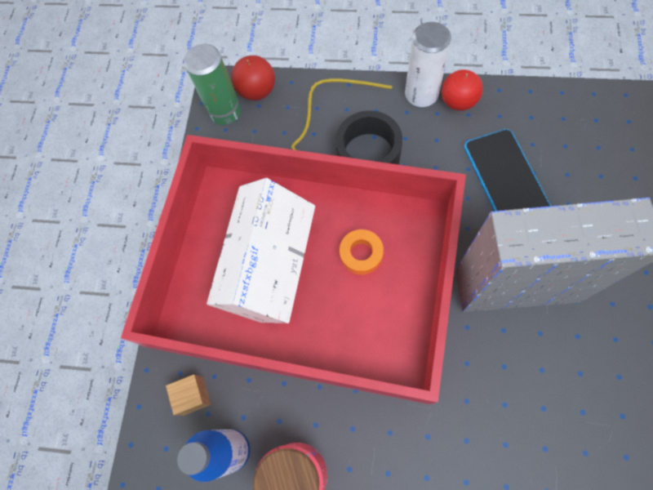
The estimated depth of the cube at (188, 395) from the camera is 64.6cm.
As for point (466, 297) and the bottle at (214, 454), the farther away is point (466, 297).
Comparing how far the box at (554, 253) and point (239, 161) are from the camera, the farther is point (239, 161).
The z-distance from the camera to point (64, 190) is 166.7cm.
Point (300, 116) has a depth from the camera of 81.9cm.
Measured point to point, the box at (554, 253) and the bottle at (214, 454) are 40.5cm apart.
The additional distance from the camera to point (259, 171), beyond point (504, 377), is 11.3cm.
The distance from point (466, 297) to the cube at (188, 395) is 38.2cm.
